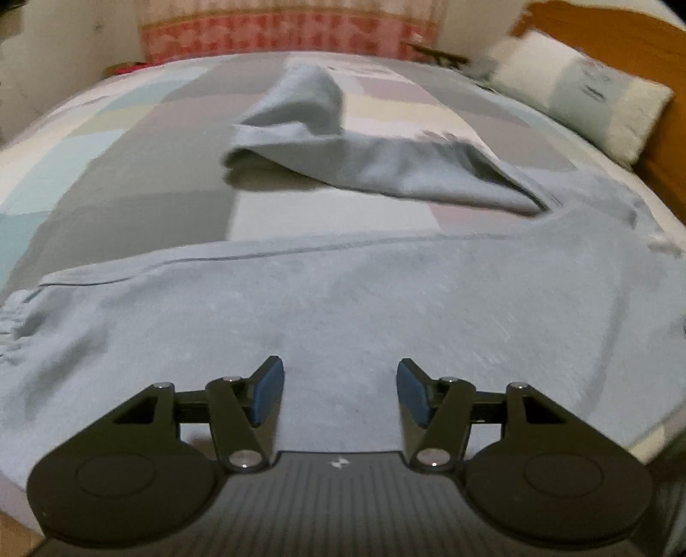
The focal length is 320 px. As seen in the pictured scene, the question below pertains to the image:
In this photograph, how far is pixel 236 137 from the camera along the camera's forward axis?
9.57 inches

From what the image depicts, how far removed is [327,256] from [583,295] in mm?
216

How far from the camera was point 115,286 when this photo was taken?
0.576 ft

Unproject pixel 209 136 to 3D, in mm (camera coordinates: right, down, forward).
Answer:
(-163, -190, 342)

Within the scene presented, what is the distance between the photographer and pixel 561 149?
0.52m

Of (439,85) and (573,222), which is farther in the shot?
(439,85)

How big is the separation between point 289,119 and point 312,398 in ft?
0.88

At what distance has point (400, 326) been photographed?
18.1cm

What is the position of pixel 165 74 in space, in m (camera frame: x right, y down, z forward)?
(-0.530, -0.652, 0.704)

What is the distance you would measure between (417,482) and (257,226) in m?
0.21

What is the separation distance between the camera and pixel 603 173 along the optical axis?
1.590ft

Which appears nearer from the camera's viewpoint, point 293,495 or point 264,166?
point 293,495

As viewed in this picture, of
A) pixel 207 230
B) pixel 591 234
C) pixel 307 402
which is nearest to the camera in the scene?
pixel 307 402

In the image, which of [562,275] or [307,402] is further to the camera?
[562,275]

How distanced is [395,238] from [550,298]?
5.18 inches

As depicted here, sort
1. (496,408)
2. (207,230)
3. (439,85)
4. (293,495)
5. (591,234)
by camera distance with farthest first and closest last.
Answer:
(439,85) → (591,234) → (207,230) → (496,408) → (293,495)

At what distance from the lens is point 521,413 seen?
0.07 meters

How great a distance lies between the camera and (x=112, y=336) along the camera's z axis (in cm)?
15.2

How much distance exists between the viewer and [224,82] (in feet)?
1.84

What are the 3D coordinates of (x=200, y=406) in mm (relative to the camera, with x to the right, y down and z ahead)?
(-43, 37, 87)

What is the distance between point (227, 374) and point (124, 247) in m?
0.14

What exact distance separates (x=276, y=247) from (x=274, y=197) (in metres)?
0.06

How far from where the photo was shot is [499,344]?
0.582 ft
